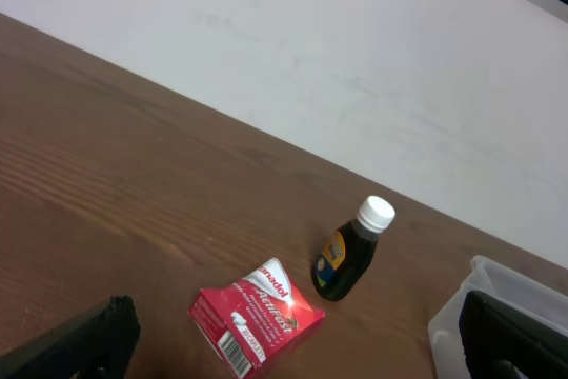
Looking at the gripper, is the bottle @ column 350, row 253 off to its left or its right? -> Right
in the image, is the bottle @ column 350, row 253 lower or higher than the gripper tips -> Higher
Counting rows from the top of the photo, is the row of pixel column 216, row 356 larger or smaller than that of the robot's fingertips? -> Larger
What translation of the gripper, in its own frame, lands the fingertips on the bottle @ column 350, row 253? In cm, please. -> Right 5.6 cm; down 12.1 cm; forward 19.1 cm
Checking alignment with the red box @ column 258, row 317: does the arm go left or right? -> Left
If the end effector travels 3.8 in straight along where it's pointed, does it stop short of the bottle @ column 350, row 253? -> Yes
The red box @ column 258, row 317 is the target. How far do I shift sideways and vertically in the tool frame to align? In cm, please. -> Left 2.4 cm; down 12.3 cm
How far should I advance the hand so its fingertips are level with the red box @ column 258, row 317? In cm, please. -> 11.5 cm
